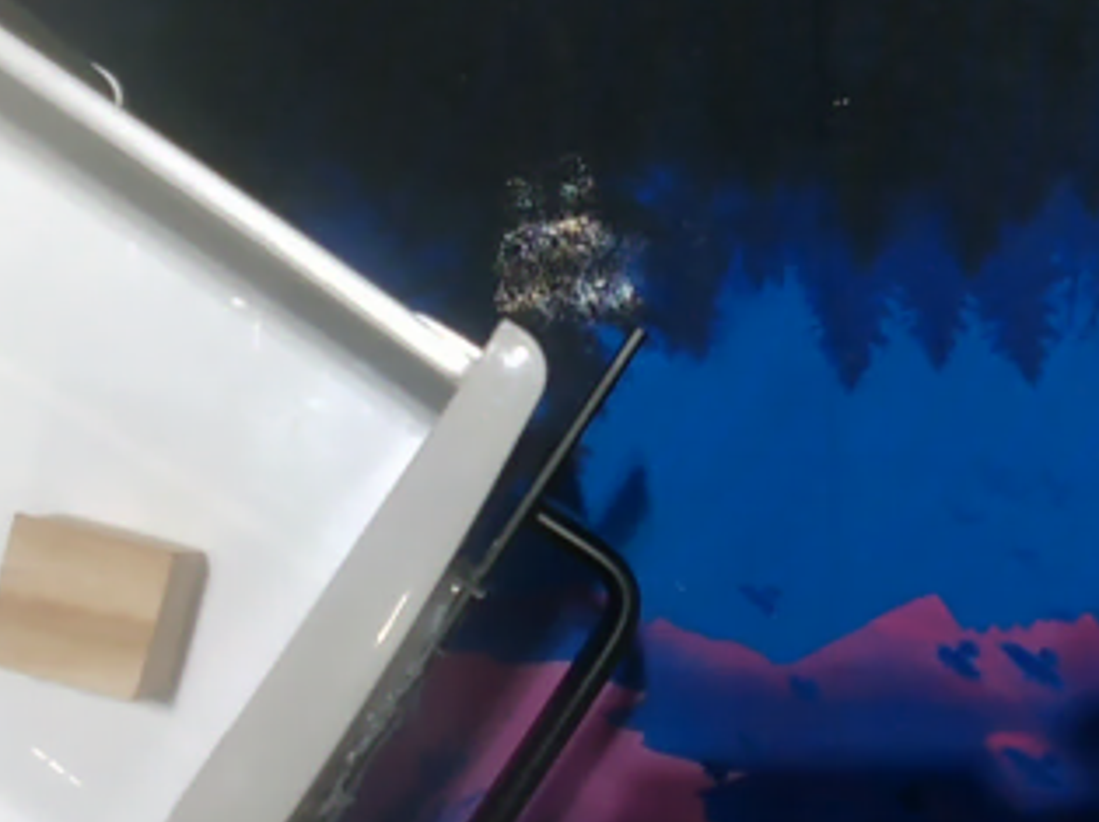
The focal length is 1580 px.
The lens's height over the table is 17.0 inches.
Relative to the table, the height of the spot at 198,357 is 4.2 inches.
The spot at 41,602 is 5.2 inches above the table.
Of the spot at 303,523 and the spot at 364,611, the spot at 303,523 is lower.
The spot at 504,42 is 0.0 inches above the table.
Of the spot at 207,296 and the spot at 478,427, the spot at 207,296 is lower.
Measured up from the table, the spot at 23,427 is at 4.1 inches.
